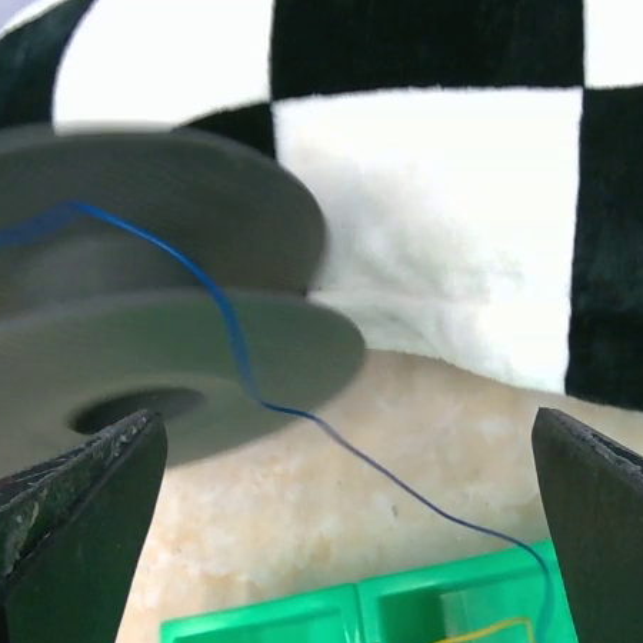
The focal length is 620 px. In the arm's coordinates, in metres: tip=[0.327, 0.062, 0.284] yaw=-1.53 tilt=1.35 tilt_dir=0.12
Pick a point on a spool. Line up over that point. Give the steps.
Spool: pixel (102, 360)
Going straight down, the gripper lands at: (501, 555)
Gap right in the picture ≈ -0.091 m
Gap up in the picture ≈ 0.035 m
Picture right, in the arm's axes = (cos(yaw), sin(yaw)) = (cos(-1.53), sin(-1.53)) = (0.041, -0.999)
Picture up, in the arm's axes = (-sin(yaw), cos(yaw)) = (0.999, 0.041)
Move = gap right · picture right + gap up · picture up = -0.091 · (0.041, -0.999) + 0.035 · (0.999, 0.041) = (0.031, 0.092) m
New position = tip + move = (0.327, 0.062) + (0.031, 0.092) = (0.358, 0.154) m
Length of the move = √(0.031² + 0.092²) = 0.097 m
Lined up before moving (within 0.02 m)? 0.097 ≥ 0.02, so no
